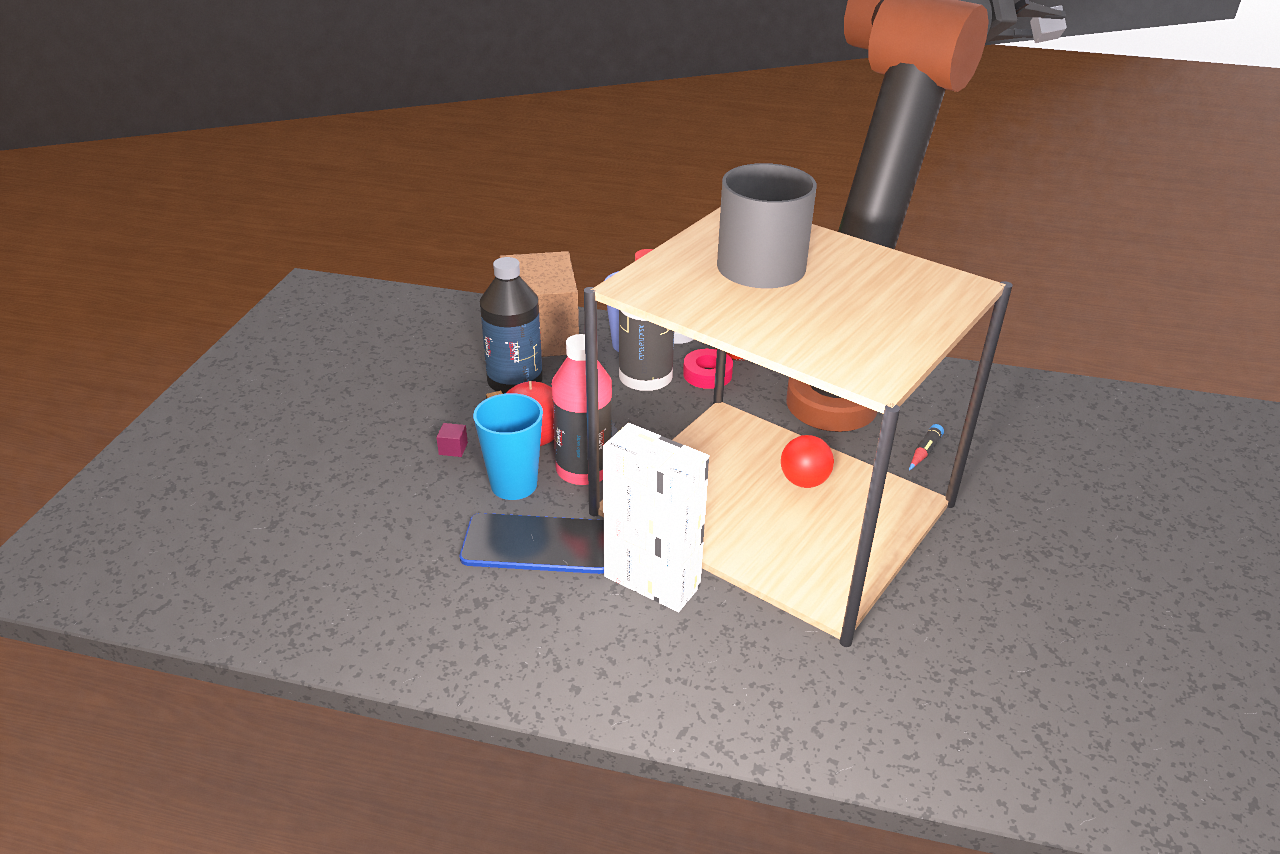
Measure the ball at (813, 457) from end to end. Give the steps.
Physical size ≈ 5.3 cm
Edge pixels: (784, 472), (830, 449)
Apparent size = √((830 - 784)² + (472 - 449)²) = 51 px
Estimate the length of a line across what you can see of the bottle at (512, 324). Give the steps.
Physical size ≈ 6.7 cm
Edge pixels: (482, 326), (539, 323)
Apparent size = √((539 - 482)² + (326 - 323)²) = 57 px
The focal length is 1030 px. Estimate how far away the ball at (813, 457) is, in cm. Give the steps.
Distance from the camera = focal length × physical size / apparent size = 1030 × 5.3 / 51 = 107.0 cm
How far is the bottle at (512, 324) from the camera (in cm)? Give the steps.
Distance from the camera = focal length × physical size / apparent size = 1030 × 6.7 / 57 = 121.1 cm
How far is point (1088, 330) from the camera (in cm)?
298.9
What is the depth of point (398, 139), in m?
4.057
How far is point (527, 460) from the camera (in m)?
1.080
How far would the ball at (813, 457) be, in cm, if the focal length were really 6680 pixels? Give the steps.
Distance from the camera = focal length × physical size / apparent size = 6680 × 5.3 / 51 = 694.2 cm
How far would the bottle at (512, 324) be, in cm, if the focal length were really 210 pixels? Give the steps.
Distance from the camera = focal length × physical size / apparent size = 210 × 6.7 / 57 = 24.7 cm
